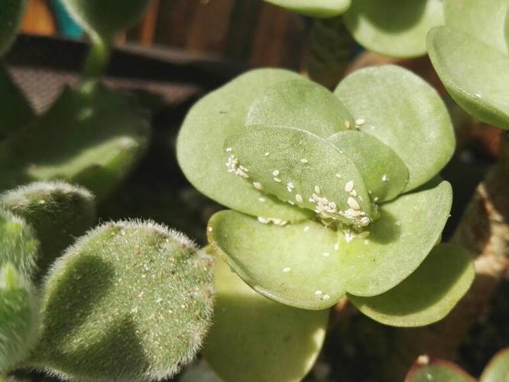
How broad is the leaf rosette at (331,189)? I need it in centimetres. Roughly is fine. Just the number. 6
